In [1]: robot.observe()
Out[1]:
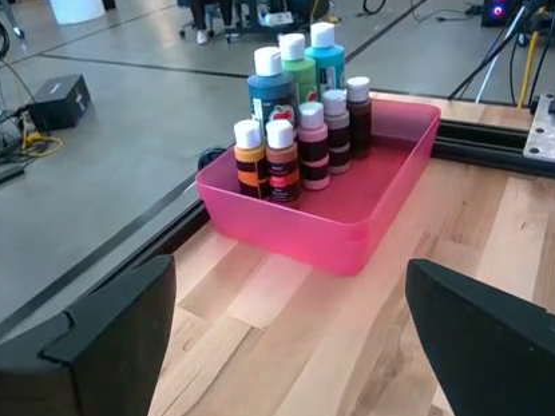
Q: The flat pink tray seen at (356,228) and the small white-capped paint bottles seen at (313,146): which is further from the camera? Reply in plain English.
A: I'd go with the small white-capped paint bottles.
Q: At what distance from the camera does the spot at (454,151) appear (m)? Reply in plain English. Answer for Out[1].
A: About 0.54 metres.
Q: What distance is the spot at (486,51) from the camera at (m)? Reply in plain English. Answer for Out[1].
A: It's 3.24 metres away.
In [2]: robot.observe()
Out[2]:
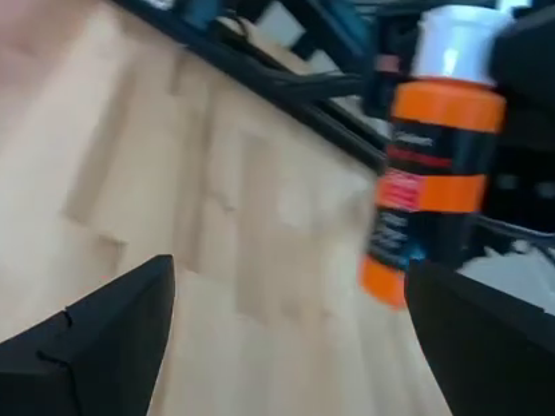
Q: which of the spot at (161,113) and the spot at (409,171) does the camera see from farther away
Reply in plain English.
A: Farther: the spot at (161,113)
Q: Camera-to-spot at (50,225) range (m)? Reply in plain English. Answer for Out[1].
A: 1.99 metres from the camera.
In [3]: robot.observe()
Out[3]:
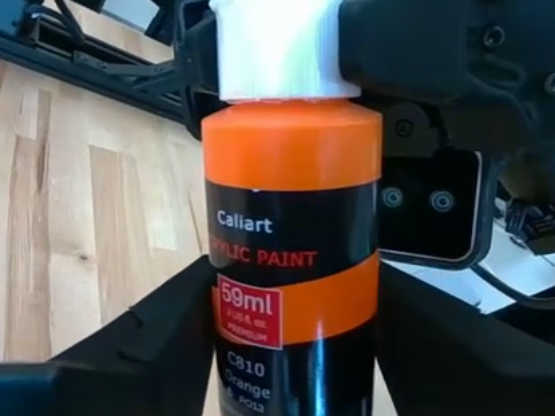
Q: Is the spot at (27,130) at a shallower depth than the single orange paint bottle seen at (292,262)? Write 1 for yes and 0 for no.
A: 0
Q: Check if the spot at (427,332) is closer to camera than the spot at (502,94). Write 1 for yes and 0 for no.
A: 1
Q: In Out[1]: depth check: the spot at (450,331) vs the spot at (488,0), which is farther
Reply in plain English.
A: I think the spot at (488,0).
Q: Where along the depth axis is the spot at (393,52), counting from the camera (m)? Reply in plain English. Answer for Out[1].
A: About 3.42 metres.
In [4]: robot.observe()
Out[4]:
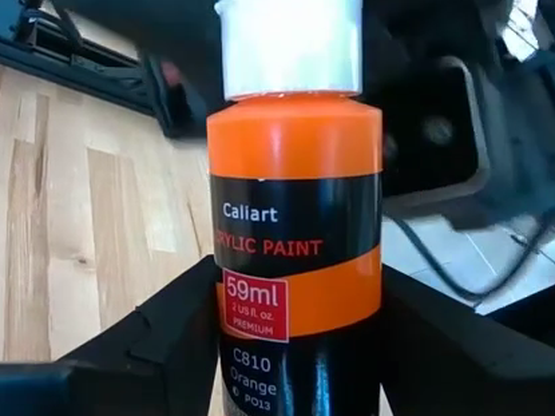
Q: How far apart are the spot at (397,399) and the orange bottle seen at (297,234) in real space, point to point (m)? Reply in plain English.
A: The distance is about 0.04 metres.
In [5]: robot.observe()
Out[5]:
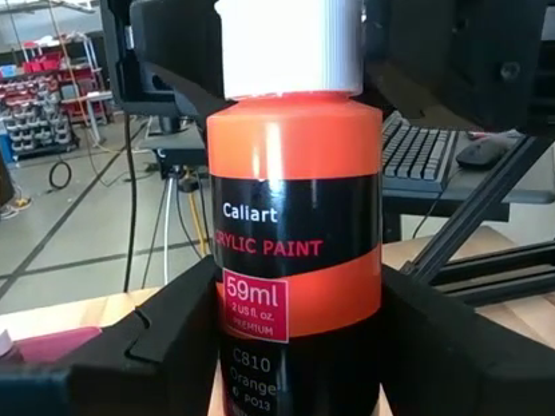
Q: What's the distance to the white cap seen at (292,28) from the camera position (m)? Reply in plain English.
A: Estimated at 0.07 metres.
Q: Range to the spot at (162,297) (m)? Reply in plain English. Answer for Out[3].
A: Maybe 0.08 metres.
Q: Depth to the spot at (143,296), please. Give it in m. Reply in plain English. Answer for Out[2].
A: Maybe 0.08 metres.
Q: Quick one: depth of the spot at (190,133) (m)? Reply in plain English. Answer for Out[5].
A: Its depth is about 0.98 metres.
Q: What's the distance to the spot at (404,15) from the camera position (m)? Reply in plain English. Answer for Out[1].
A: Estimated at 4.19 metres.
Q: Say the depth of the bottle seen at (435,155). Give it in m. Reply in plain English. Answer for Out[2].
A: Maybe 0.14 metres.
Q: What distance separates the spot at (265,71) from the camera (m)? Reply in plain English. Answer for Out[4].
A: The camera is 0.08 metres from the spot at (265,71).
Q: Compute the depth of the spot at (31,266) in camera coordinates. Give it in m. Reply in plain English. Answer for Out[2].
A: It's roughly 0.23 metres from the lens.
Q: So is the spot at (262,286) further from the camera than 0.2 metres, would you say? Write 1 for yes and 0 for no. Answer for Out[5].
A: 0
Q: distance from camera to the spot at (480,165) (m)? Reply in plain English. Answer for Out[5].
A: Looks like 0.69 metres.
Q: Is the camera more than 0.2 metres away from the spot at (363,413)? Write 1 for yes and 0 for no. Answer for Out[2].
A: 1
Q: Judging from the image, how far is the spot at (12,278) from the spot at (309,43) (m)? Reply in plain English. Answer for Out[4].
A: 0.25 metres or so.
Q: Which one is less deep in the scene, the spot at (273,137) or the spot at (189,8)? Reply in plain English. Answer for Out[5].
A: The spot at (273,137) is the nearer one.
